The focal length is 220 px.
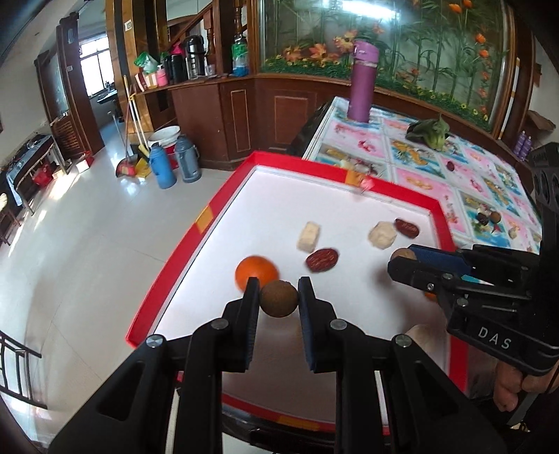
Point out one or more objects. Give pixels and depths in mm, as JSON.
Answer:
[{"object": "red-rimmed white tray", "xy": [210, 217], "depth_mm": 206}, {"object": "purple bottle", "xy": [363, 84], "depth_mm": 406}, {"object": "brown round fruit", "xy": [278, 306], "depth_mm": 104}, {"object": "green vegetable", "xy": [432, 133], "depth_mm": 382}]

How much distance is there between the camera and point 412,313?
0.15 metres

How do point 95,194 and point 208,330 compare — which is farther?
point 95,194

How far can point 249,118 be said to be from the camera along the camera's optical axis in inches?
53.09

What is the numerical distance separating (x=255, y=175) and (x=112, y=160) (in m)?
2.77

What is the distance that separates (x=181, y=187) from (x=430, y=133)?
1.56 meters

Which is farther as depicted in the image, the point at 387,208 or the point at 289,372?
the point at 387,208

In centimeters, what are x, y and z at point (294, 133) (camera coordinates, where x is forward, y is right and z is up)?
(138.1, 12.4, 67.1)

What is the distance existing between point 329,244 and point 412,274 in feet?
0.31

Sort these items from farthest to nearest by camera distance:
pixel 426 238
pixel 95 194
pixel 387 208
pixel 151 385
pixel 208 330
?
pixel 95 194
pixel 387 208
pixel 426 238
pixel 208 330
pixel 151 385

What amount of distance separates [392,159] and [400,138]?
14.2 cm

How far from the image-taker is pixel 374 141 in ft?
1.32

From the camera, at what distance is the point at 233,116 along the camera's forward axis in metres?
1.29

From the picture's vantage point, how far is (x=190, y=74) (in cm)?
118.8

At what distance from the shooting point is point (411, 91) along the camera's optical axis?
3.089 feet

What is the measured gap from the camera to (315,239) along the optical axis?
186mm

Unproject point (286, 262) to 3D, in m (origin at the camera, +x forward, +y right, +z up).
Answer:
(0.190, 0.009, -0.029)

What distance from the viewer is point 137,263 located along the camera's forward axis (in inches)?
41.13
